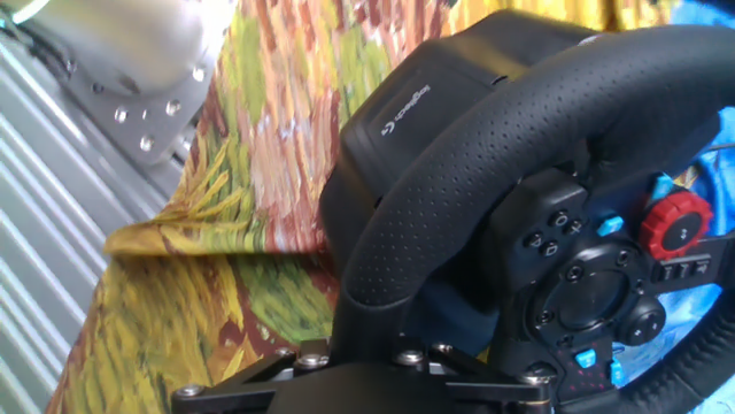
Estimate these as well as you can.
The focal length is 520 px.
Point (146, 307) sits 54.1 cm from the camera.
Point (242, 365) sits 50.0 cm from the camera.
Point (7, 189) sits 62.0 cm from the camera.
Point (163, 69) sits 51.5 cm from the camera.
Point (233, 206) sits 52.0 cm from the camera.
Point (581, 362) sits 27.7 cm from the camera.
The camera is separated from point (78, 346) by 57.2 cm.
